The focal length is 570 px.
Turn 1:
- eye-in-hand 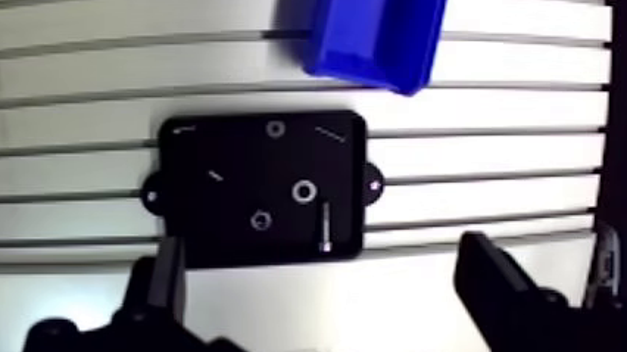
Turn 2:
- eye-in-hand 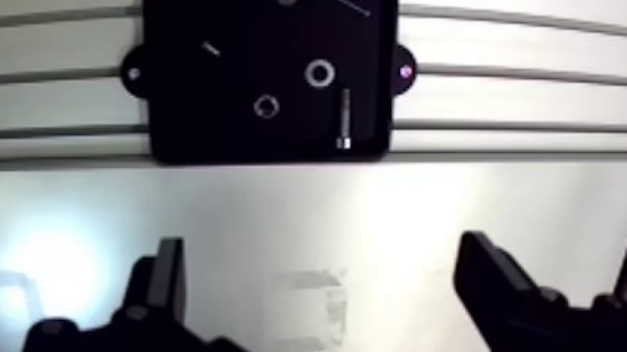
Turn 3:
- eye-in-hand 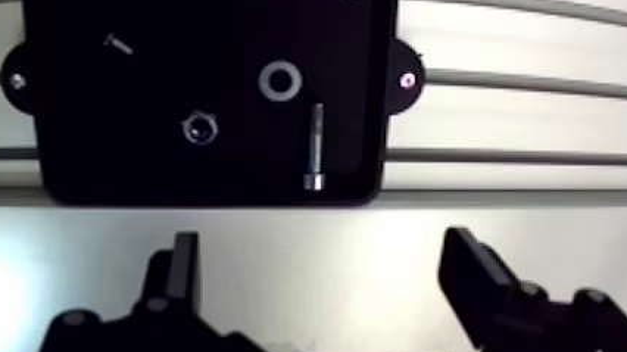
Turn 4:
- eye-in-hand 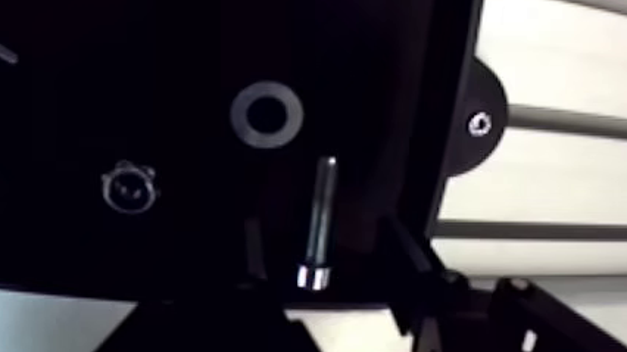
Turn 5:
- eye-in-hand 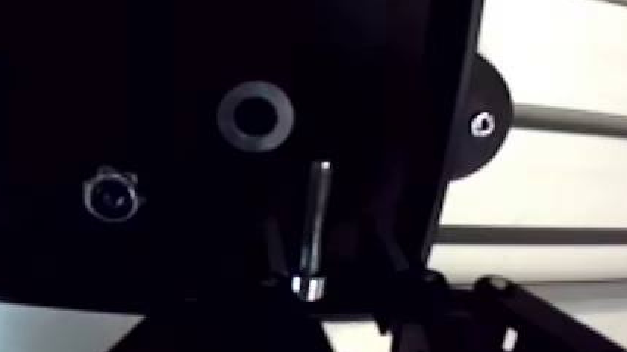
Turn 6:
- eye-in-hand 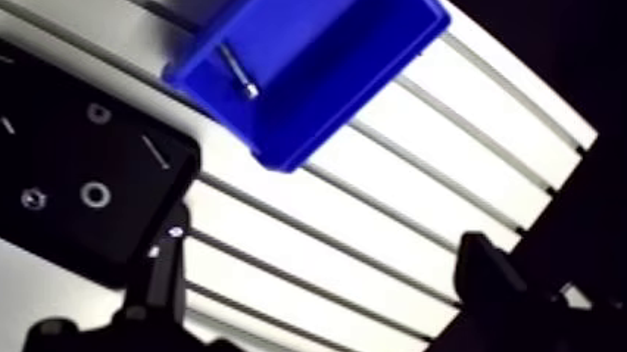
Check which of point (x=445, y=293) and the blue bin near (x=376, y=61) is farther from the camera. Point (x=445, y=293).
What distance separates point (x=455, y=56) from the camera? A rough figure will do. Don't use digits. Seventeen inches.
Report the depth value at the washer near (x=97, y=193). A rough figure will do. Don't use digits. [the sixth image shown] Seventeen inches.
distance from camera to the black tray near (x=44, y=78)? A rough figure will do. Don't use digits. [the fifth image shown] Six inches.
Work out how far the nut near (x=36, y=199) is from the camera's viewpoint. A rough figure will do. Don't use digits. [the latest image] Sixteen inches.
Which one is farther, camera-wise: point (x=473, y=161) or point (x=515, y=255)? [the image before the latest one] Point (x=515, y=255).
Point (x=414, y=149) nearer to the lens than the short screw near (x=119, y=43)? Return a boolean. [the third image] False
